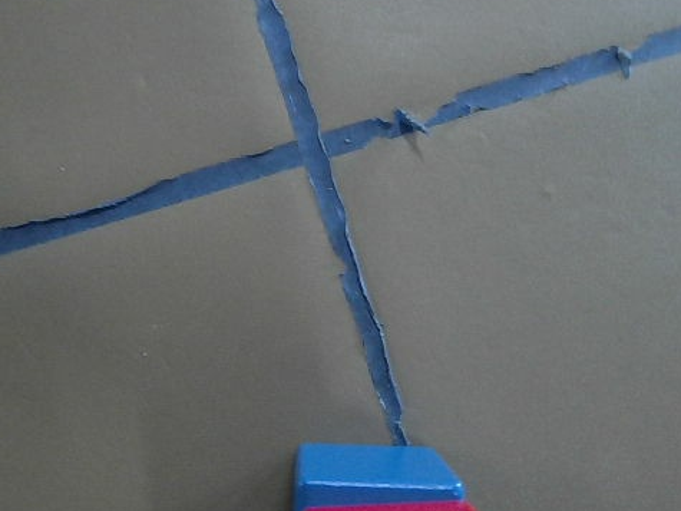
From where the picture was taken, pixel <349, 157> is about 0.251 meters away.
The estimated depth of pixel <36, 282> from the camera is 0.240 meters.
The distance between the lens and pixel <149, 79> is 0.248 meters.
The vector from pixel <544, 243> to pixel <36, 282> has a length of 0.188 meters.
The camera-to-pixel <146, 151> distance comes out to 0.246 meters.
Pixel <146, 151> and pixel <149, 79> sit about 0.028 meters from each other.
